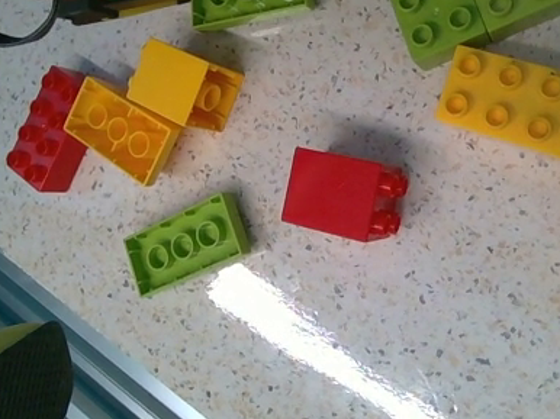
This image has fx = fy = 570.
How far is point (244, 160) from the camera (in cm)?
28.1
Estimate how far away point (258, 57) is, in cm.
28.3
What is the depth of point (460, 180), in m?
0.240
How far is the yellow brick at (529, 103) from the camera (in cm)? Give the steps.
Actual span ≈ 3.1 cm
Opposite edges: (517, 144), (541, 65)
Span in the image = √((541 - 517)² + (144 - 65)²) = 83 px
Distance from the camera = focal length × actual span / span in the image = 570 × 3.1 / 83 = 21.3 cm
